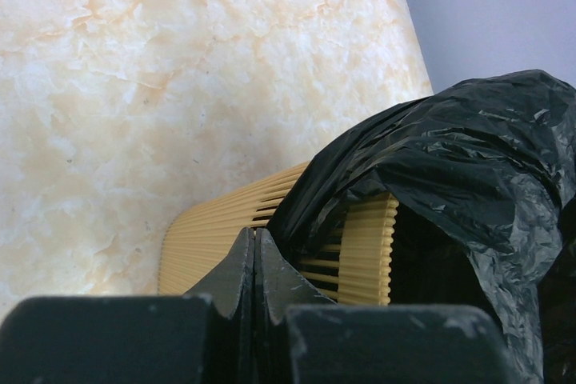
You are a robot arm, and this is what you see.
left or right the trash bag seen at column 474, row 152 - right
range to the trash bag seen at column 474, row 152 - 11.0 centimetres
